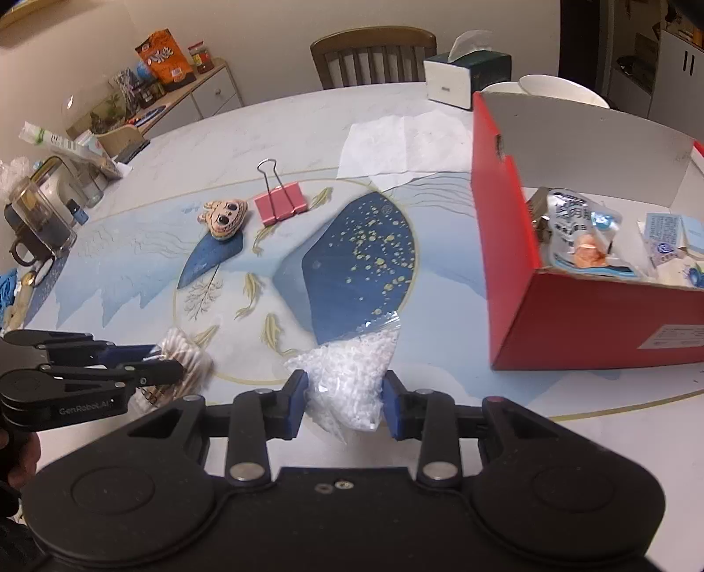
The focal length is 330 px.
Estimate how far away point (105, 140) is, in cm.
66.3
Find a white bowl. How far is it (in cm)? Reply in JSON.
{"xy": [548, 86], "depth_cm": 28.6}
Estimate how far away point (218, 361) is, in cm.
26.0
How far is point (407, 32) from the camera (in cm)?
80.6
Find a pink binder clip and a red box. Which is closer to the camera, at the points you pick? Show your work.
Pink binder clip: pixel (280, 203), depth ~ 33.8 cm
Red box: pixel (551, 318), depth ~ 14.4 cm
Compare the depths: 14.4 < 33.8
Answer: red box
